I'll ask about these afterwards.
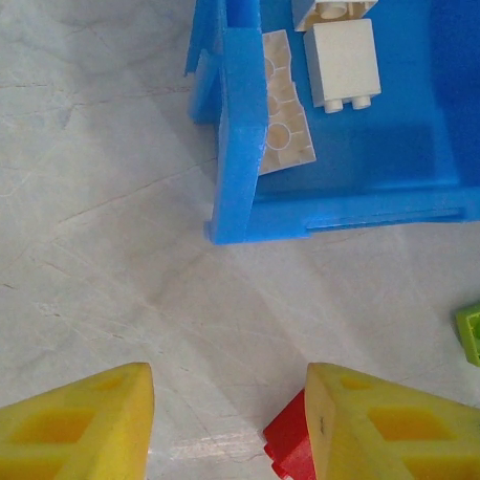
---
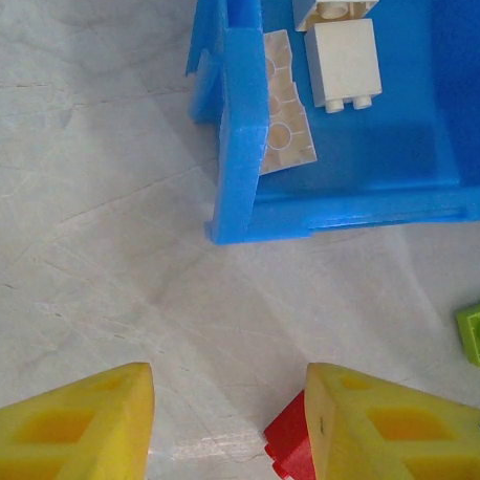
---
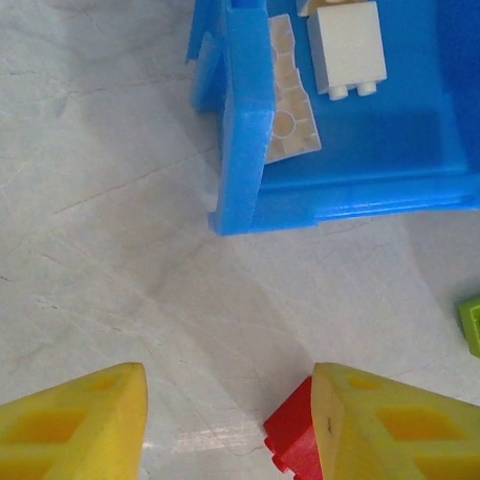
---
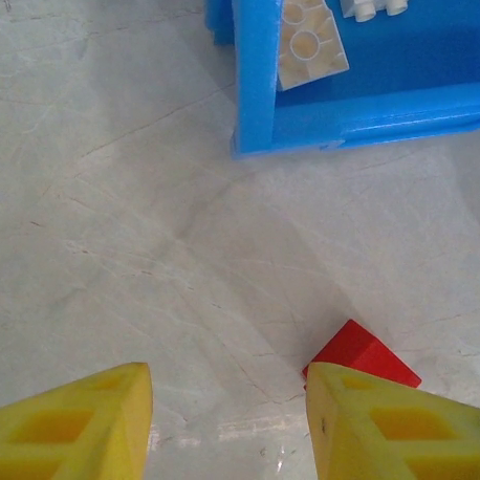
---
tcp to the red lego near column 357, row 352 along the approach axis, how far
7.7 cm.
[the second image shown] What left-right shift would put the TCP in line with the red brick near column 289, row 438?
Right: 3.2 cm.
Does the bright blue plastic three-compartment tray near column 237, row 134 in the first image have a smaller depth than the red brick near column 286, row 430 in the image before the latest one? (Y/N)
Y.
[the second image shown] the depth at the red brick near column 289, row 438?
20.7 cm.
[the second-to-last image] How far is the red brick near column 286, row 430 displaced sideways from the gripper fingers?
Right: 3.0 cm.
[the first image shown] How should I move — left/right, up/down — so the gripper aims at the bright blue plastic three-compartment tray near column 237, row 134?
Right: 0.2 cm and up: 4.7 cm.
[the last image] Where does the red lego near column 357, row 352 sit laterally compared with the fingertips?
Right: 6.0 cm.
